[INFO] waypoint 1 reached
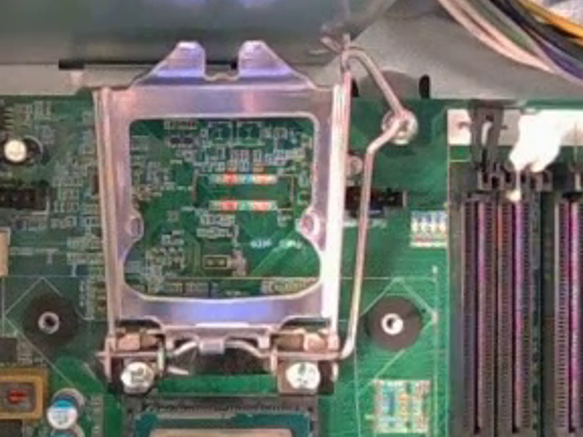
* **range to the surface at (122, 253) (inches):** 6.4
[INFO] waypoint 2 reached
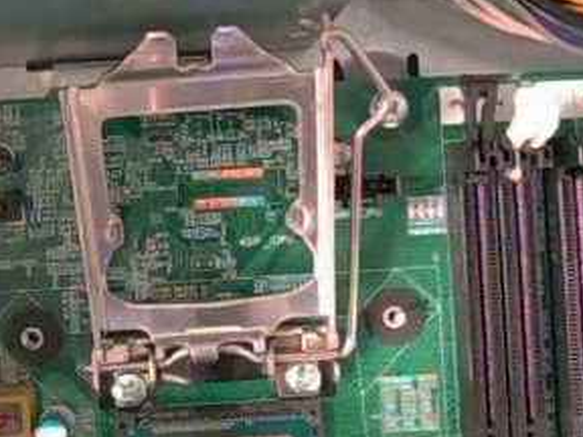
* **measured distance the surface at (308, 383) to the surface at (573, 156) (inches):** 2.7
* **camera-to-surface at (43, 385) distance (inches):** 6.4
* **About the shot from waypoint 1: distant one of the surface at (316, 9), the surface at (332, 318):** surface at (332, 318)
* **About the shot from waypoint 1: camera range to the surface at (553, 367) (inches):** 7.2
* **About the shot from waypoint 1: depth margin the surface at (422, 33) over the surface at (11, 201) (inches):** 1.0
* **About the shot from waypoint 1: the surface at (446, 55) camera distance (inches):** 7.7
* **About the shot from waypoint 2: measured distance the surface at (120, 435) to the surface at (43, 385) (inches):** 0.8
